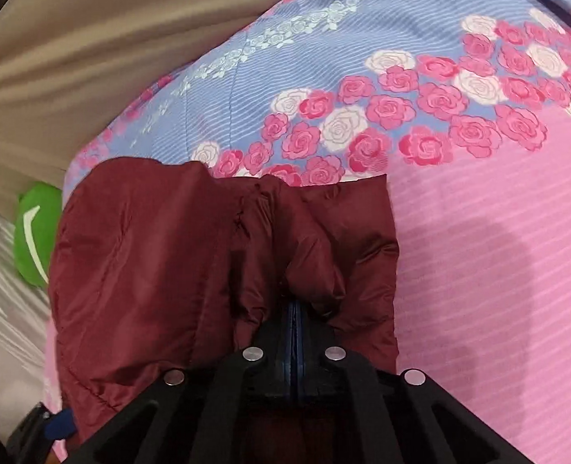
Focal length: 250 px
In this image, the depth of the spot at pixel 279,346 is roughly 83 millimetres.
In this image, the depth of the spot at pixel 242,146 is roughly 219 millimetres.
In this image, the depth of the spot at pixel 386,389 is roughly 66 millimetres.
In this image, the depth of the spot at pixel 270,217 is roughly 115 millimetres.
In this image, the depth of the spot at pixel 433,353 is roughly 92 millimetres.
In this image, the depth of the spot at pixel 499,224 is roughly 95 millimetres.
